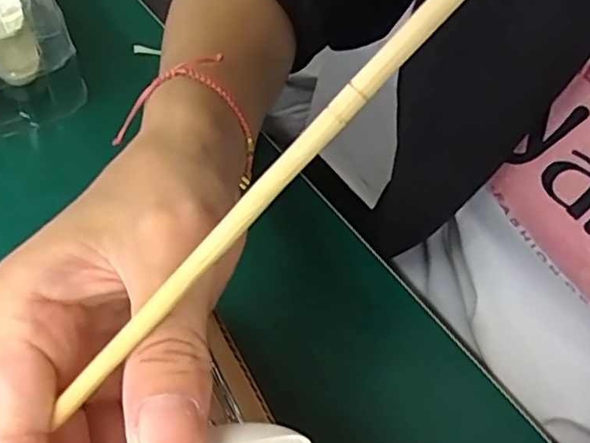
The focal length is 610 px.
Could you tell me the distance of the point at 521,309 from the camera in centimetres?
33.2

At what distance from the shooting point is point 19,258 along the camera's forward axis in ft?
0.522

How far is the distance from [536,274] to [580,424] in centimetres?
7.5

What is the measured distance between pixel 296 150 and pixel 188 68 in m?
0.126

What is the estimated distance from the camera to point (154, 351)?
140mm

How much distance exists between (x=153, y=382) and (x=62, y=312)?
38 millimetres

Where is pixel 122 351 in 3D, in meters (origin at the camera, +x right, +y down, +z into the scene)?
(-0.042, 0.031, 0.143)

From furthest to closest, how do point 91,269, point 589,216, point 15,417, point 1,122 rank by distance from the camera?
1. point 1,122
2. point 589,216
3. point 91,269
4. point 15,417

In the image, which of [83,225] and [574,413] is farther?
[574,413]

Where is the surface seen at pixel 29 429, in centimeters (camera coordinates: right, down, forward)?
(-6.4, 5.0, 13.9)

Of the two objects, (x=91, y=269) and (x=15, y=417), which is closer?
(x=15, y=417)

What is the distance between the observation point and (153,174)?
0.556 feet

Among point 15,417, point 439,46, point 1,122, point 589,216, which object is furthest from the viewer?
point 1,122

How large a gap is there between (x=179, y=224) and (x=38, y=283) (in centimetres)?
4.1

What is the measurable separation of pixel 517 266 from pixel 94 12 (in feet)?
1.221

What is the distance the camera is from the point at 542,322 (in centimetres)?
32.9

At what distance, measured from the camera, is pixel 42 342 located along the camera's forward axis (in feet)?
0.494

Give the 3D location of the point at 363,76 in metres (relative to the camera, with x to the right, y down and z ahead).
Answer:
(0.013, -0.029, 0.126)

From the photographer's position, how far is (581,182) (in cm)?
25.5

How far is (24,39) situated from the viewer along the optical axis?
30.1 cm

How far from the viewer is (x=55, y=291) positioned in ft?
0.508

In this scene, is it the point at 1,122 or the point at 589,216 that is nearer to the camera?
the point at 589,216
